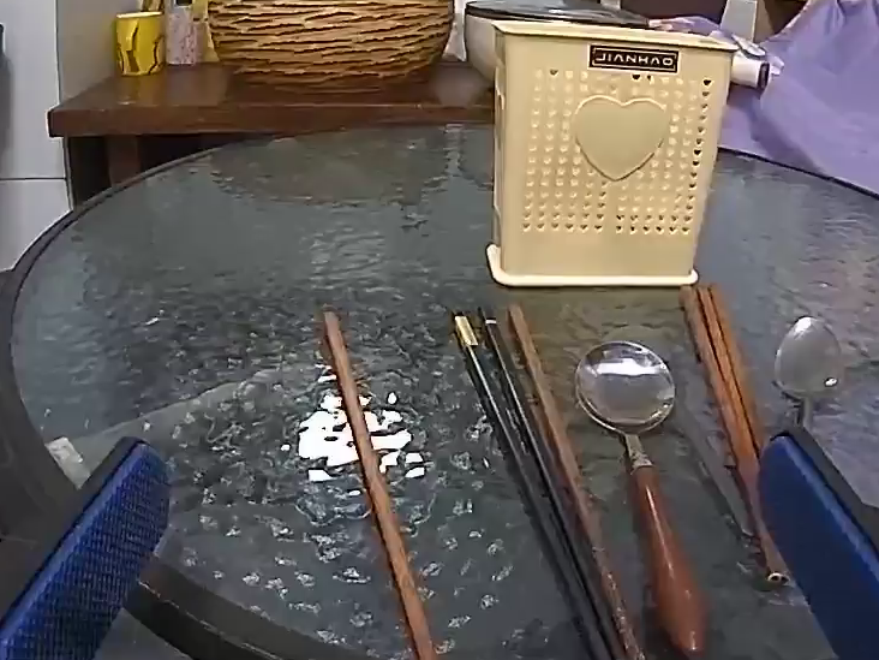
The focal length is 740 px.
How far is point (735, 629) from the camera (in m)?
0.21
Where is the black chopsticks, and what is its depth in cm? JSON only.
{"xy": [533, 488], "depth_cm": 27.5}
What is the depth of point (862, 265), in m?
0.52
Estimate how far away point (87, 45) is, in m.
1.04
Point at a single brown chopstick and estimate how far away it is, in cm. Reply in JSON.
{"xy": [382, 506], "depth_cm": 26.1}
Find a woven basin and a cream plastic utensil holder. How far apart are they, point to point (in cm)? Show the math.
Woven basin: pixel (329, 31), depth: about 96.3 cm
Cream plastic utensil holder: pixel (610, 152), depth: about 42.8 cm
Gap in the image plane: about 34.8 cm
Depth gap = 96.3 - 42.8 = 53.5 cm
Total distance = sqrt(gap in the image plane^2 + depth gap^2) = sqrt(34.8^2 + 53.5^2) = 63.8 cm
